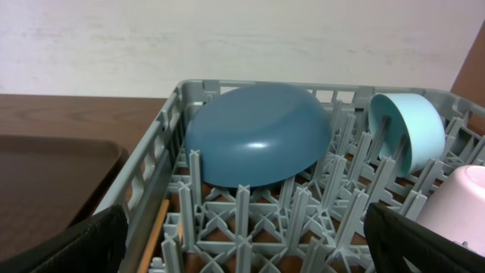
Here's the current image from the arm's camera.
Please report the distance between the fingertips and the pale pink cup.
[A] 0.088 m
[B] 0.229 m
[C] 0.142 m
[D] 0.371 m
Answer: [B]
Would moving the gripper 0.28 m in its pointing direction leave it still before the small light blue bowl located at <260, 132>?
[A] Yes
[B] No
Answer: [B]
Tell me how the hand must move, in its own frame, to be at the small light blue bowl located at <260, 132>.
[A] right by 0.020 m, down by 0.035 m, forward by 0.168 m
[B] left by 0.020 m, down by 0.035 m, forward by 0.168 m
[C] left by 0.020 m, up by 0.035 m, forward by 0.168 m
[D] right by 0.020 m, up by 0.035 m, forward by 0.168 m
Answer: [A]
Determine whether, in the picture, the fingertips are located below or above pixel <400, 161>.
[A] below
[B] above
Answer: [A]
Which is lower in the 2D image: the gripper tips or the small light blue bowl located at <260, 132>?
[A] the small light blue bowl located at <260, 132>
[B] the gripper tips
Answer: [B]
